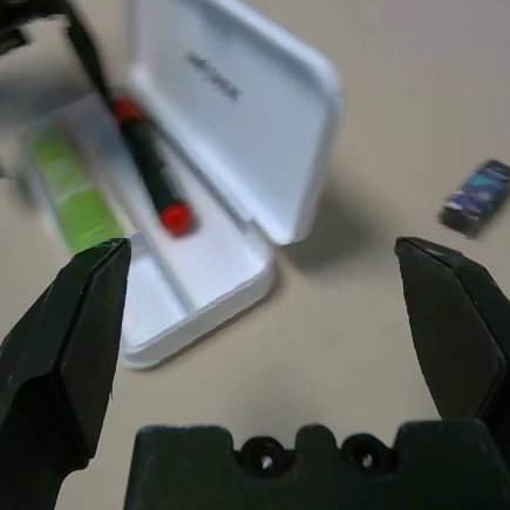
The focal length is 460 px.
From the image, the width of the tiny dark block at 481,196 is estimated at 2 centimetres.
